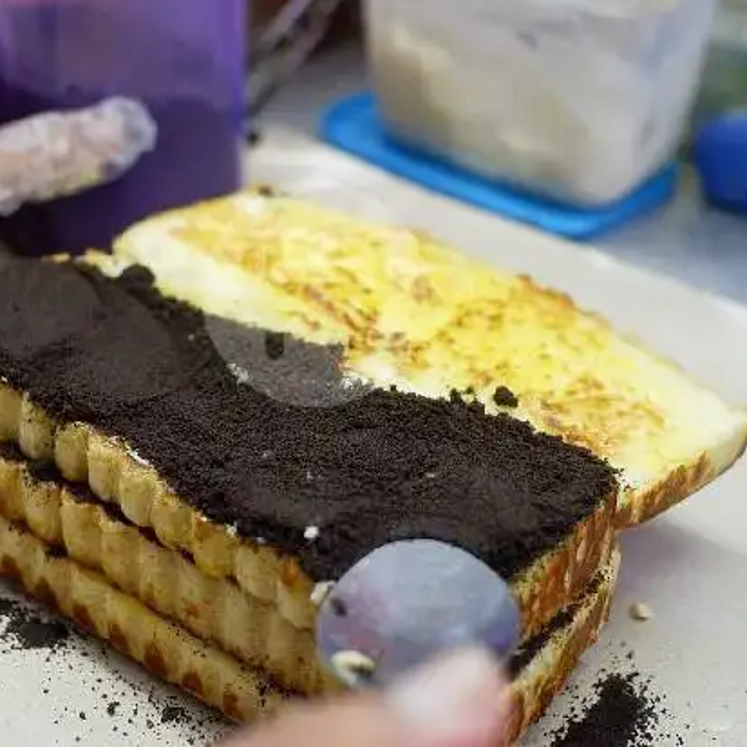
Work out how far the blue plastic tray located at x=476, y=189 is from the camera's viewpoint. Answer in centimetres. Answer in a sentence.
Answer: The distance from the camera to the blue plastic tray located at x=476, y=189 is 85.1 cm.
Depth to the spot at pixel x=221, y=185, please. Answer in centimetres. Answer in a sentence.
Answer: Along the camera's viewing axis, the spot at pixel x=221, y=185 is 81.7 cm out.
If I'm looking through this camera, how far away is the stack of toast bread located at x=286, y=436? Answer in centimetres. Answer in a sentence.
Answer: In camera coordinates, the stack of toast bread located at x=286, y=436 has a depth of 59.1 cm.
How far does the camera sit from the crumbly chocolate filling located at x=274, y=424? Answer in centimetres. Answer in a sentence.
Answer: The camera is separated from the crumbly chocolate filling located at x=274, y=424 by 59.7 cm.
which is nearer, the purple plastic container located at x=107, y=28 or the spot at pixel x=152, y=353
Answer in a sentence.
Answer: Looking at the purple plastic container located at x=107, y=28 and the spot at pixel x=152, y=353, what sits nearer the lens is the spot at pixel x=152, y=353.
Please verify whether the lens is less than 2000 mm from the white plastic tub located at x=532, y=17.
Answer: yes
